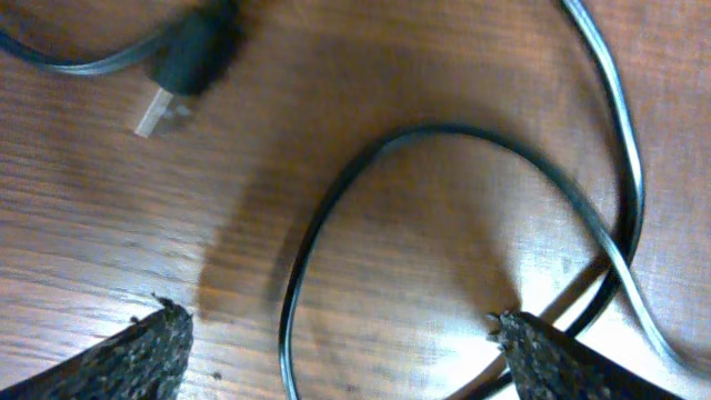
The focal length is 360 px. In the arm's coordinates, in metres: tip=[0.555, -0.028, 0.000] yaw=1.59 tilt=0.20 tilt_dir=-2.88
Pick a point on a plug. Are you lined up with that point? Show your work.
Plug: pixel (191, 62)
Spot straight below the gripper: (354, 316)
Offset right in the picture: about -0.037 m
Offset up in the picture: about 0.066 m
Picture right, in the arm's axes = (cos(yaw), sin(yaw)) = (cos(1.59), sin(1.59)) = (-0.019, 1.000)
Picture up, in the arm's axes = (-sin(yaw), cos(yaw)) = (-1.000, -0.019)
Move = offset right * picture right + offset up * picture up = -0.037 * (-0.019, 1.000) + 0.066 * (-1.000, -0.019) = (-0.065, -0.038) m
Target = tip + move = (0.555, -0.028) + (-0.065, -0.038) = (0.490, -0.066) m
Length of the move = sqrt((-0.065)^2 + (-0.038)^2) = 0.075 m
Lined up (within 0.02 m)? 0.075 >= 0.02, so no
